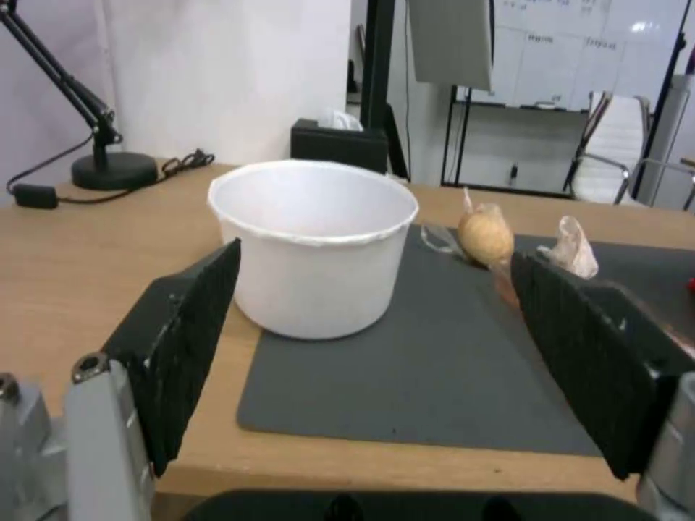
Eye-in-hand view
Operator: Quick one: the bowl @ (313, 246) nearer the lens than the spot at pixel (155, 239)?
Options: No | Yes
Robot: Yes
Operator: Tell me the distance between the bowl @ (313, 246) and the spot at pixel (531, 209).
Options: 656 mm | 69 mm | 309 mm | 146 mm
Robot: 656 mm
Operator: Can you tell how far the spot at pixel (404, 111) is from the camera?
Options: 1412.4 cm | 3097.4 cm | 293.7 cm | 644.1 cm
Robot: 293.7 cm
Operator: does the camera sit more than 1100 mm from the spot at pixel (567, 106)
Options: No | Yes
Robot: Yes
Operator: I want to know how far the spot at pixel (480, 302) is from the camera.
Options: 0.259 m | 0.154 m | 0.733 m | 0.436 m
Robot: 0.436 m
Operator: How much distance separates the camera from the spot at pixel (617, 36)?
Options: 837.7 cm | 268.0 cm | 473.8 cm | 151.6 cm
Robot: 268.0 cm
